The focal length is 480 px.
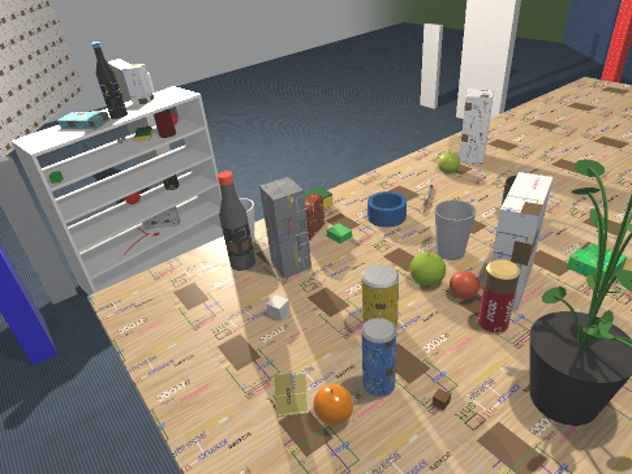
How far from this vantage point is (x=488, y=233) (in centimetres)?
115.5

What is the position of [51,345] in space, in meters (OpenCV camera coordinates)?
(-1.103, 0.454, 1.955)

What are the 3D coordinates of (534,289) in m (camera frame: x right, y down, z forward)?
(0.436, 0.106, 0.983)

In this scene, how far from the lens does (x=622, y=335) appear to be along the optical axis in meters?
0.708

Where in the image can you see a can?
(379,293)

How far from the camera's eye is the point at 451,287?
37.77 inches

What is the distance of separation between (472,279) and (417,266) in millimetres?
107

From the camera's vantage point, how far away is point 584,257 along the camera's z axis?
1010mm

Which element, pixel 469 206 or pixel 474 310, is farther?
pixel 469 206

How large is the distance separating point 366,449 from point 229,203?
22.01 inches

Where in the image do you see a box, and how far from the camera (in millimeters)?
(588, 261), 998 millimeters

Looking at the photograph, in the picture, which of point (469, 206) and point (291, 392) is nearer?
point (291, 392)

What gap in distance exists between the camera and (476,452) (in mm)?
703

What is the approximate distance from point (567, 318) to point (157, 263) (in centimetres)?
210.0

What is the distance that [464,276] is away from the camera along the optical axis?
3.103 feet

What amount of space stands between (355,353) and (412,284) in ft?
0.745

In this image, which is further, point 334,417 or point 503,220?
point 503,220

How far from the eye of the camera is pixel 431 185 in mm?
1348

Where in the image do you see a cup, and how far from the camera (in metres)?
(454, 231), 1.028 metres

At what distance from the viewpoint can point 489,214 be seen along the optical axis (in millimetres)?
1224
